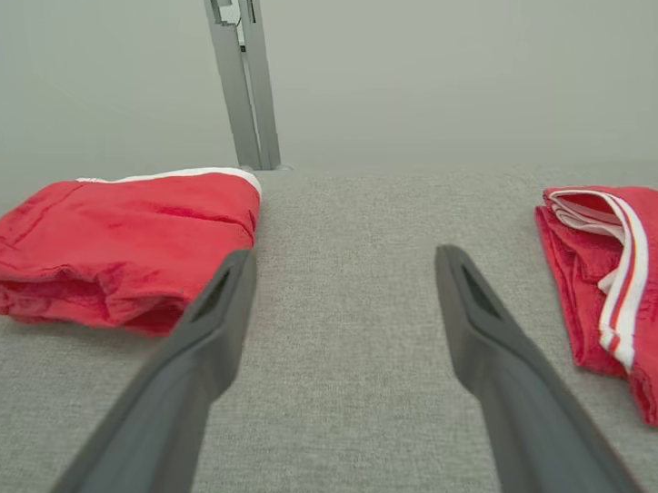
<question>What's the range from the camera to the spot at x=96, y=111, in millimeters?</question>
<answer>736 millimeters</answer>
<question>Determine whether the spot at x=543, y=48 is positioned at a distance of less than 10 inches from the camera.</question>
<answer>no</answer>
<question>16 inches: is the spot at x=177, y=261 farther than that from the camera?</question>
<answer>no</answer>
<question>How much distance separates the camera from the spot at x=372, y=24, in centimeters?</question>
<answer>62.5 centimeters</answer>
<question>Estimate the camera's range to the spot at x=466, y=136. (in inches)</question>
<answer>27.9 inches</answer>
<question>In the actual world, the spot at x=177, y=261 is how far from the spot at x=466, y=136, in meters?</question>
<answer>0.582 meters</answer>
